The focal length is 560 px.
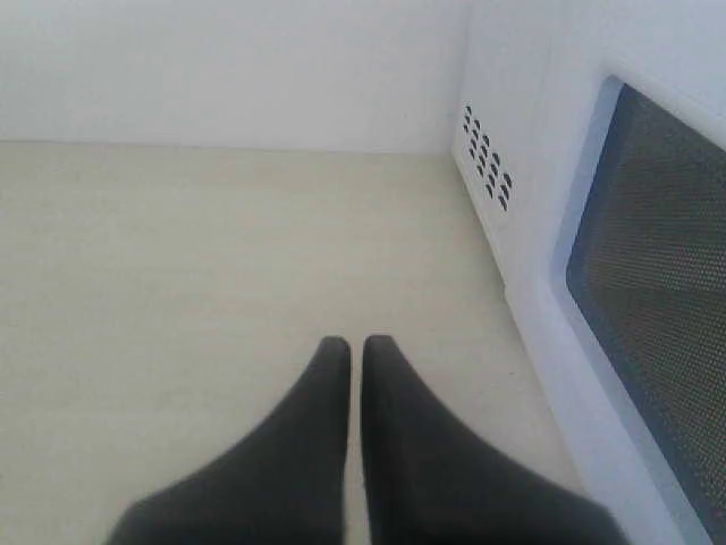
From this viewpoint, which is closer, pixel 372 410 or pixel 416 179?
pixel 372 410

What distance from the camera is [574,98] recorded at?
12.73 inches

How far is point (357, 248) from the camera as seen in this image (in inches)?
19.61

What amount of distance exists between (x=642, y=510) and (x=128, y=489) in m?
0.252

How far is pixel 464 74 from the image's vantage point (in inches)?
23.45

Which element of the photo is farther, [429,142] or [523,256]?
[429,142]

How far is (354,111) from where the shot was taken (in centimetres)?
63.3

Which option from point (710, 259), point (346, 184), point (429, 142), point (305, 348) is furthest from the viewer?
point (429, 142)

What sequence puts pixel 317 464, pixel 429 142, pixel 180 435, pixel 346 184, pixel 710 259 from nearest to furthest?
1. pixel 317 464
2. pixel 710 259
3. pixel 180 435
4. pixel 346 184
5. pixel 429 142

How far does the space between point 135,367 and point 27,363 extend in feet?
0.227

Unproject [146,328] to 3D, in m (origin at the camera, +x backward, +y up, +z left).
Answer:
(-0.399, -0.058, 0.152)

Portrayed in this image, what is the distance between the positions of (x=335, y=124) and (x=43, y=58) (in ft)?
1.020

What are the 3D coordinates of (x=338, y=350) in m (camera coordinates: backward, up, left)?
(-0.108, -0.020, 0.004)

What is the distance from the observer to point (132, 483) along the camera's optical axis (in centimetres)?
29.9

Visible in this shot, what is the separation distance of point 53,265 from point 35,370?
123 mm

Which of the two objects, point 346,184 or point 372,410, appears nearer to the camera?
point 372,410

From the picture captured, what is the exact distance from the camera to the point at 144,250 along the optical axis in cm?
48.1

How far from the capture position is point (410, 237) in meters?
0.517

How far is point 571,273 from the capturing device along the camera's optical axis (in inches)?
13.94

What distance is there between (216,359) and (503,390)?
0.191 m

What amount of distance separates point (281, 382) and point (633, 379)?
0.671 ft

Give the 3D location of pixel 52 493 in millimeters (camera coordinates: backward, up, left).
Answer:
(-292, -127, 159)

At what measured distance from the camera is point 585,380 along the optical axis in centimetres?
30.9
